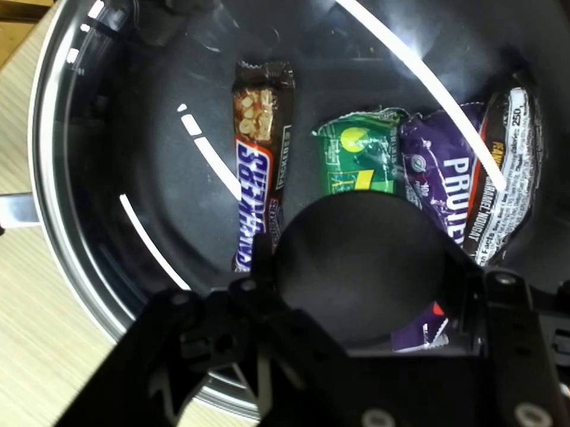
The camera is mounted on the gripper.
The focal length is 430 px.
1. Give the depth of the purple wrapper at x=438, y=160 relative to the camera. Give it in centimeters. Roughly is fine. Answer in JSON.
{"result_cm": 23}
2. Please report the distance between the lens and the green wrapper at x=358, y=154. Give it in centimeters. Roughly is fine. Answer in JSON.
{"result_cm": 23}
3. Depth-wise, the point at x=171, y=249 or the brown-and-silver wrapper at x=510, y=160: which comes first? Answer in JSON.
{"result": "brown-and-silver wrapper at x=510, y=160"}
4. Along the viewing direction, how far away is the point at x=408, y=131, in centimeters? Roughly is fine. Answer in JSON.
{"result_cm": 23}
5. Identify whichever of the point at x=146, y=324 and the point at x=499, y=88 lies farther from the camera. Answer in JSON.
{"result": "point at x=499, y=88"}
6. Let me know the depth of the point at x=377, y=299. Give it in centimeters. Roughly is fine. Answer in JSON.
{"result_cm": 14}
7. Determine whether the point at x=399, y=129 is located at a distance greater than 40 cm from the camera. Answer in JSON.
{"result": false}
